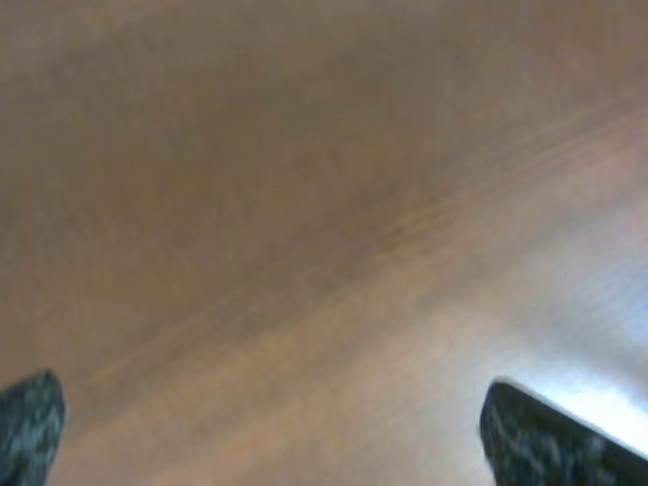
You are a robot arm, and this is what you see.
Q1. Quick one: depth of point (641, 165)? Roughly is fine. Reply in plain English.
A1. The camera is separated from point (641, 165) by 39 cm.

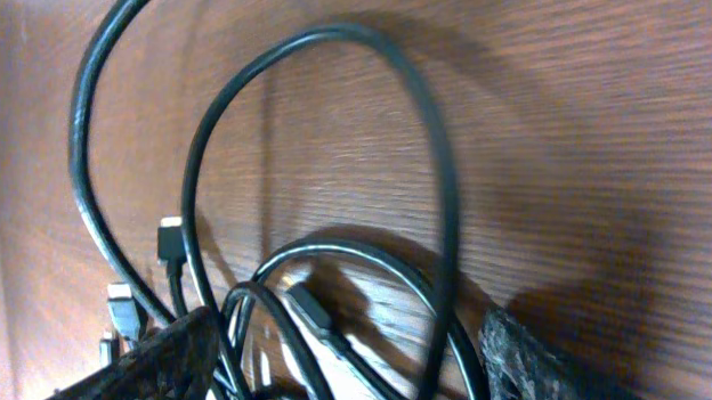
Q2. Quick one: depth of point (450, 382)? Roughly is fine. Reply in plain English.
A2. The camera is separated from point (450, 382) by 11 cm.

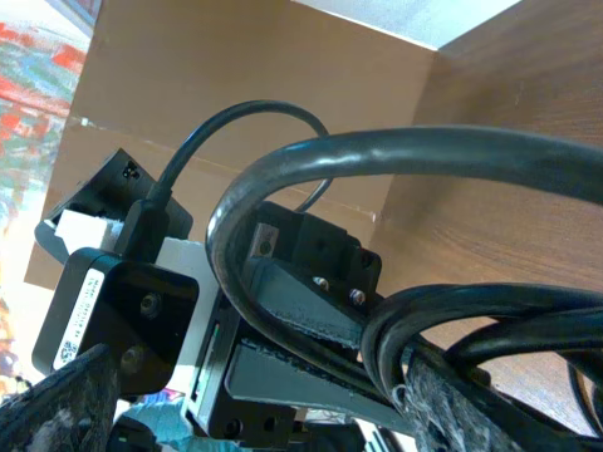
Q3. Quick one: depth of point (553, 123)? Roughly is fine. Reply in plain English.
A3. The camera is separated from point (553, 123) by 54 cm.

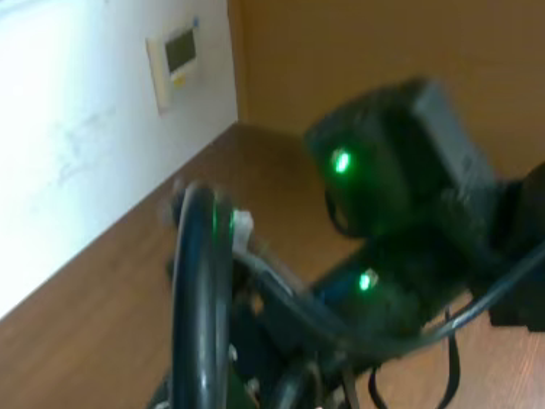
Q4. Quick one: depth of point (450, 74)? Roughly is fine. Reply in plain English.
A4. The camera is separated from point (450, 74) by 79 cm.

